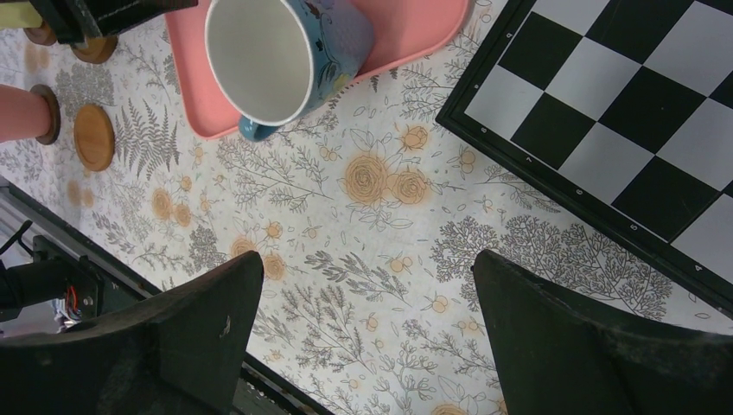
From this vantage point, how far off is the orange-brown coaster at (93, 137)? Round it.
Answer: approximately 0.50 m
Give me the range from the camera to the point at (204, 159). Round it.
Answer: approximately 0.41 m
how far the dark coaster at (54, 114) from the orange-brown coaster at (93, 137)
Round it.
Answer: approximately 0.11 m
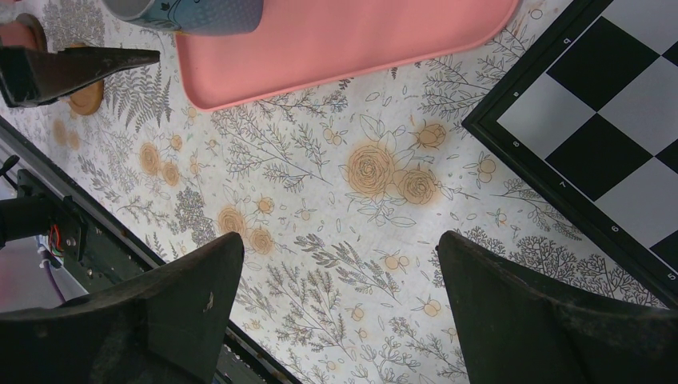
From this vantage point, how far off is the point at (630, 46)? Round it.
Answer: approximately 0.18 m
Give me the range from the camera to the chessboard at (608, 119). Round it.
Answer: approximately 0.19 m
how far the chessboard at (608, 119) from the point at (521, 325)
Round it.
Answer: approximately 0.16 m
